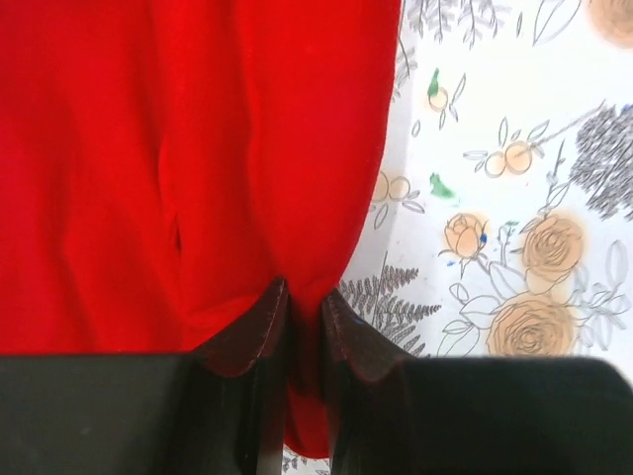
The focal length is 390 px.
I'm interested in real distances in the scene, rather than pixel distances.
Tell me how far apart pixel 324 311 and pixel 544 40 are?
143 mm

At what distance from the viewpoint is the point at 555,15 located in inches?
6.01

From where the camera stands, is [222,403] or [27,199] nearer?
[222,403]

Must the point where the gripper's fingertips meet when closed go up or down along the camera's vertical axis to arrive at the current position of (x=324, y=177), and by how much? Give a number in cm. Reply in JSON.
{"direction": "up", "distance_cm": 4.0}

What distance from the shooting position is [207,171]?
0.14m

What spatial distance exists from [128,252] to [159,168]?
0.04m

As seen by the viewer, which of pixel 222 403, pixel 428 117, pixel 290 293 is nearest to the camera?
pixel 222 403

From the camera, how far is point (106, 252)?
152 mm

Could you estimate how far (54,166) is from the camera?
14.6 cm

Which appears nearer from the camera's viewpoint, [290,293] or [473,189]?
[290,293]

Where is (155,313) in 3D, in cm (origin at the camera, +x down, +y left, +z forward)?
(2.9, 6.2, 15.6)

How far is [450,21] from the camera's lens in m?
0.15

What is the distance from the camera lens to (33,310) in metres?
0.15

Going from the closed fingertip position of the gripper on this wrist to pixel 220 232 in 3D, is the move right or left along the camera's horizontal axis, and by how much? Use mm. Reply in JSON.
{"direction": "left", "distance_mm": 32}

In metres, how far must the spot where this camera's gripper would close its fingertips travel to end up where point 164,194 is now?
0.07

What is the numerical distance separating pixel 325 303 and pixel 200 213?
0.06m

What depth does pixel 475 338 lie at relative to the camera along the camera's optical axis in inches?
6.81

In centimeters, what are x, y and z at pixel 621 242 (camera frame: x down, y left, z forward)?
(0.1, -13.7, 16.7)

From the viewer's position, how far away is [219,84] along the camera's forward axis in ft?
0.46

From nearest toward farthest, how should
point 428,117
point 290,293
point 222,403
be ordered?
point 222,403 → point 290,293 → point 428,117

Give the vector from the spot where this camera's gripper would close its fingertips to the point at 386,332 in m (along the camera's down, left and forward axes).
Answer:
(0.022, -0.036, 0.022)

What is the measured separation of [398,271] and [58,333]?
142mm

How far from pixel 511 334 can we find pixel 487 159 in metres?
0.08

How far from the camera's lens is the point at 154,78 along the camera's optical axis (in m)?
0.14

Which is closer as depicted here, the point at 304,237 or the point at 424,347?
the point at 304,237

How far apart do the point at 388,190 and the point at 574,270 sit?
9.1 centimetres

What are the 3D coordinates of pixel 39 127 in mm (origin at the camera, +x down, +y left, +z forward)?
(-43, 101, 143)
